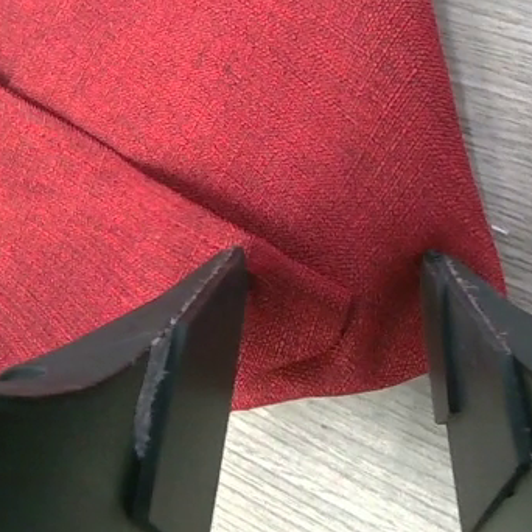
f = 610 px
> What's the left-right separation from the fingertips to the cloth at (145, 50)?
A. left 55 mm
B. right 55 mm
A
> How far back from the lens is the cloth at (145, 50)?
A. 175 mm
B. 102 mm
A
